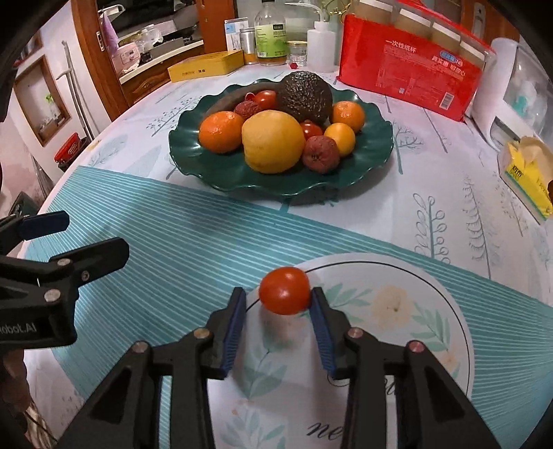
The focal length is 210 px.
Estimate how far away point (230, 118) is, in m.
0.171
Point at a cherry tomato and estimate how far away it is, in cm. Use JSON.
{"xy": [284, 291], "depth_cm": 10.8}
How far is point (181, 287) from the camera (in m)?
0.133
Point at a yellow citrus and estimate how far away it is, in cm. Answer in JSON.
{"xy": [272, 140], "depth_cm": 14.2}
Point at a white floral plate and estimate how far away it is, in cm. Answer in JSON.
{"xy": [397, 311], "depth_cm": 11.8}
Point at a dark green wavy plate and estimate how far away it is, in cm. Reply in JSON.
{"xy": [221, 169], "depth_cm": 17.6}
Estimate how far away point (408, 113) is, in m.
0.256
